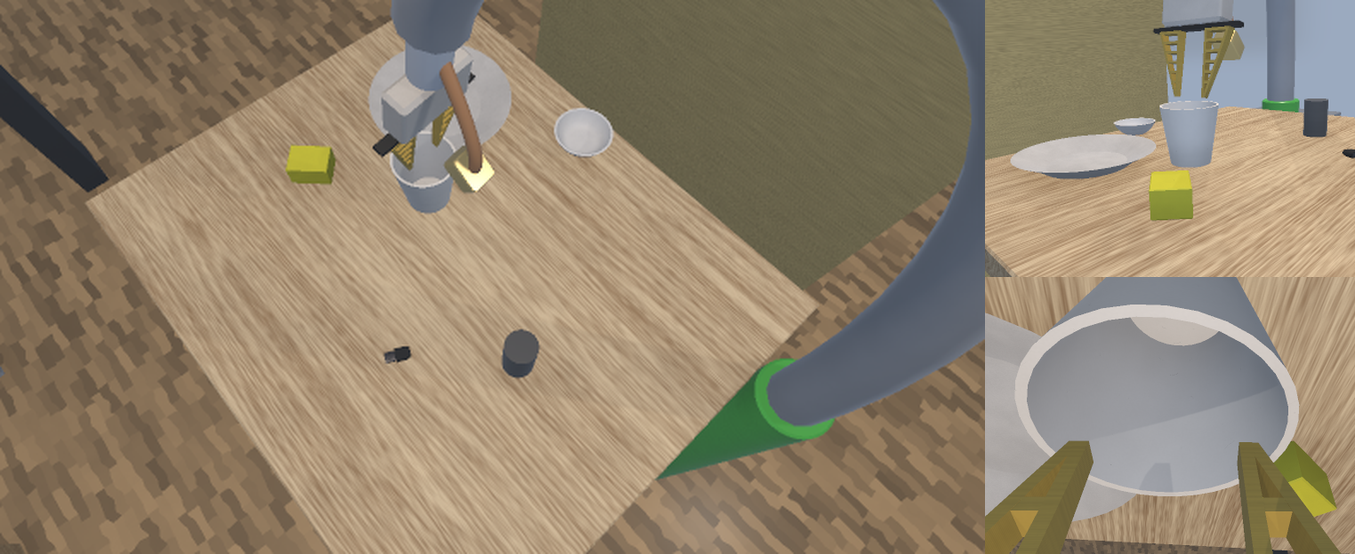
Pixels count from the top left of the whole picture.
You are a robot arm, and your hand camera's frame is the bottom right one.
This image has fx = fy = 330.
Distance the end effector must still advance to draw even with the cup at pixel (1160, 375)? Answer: 68 mm
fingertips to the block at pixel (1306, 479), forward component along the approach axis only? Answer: 79 mm
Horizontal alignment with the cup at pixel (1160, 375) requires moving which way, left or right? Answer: Left
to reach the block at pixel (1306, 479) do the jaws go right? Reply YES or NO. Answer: YES
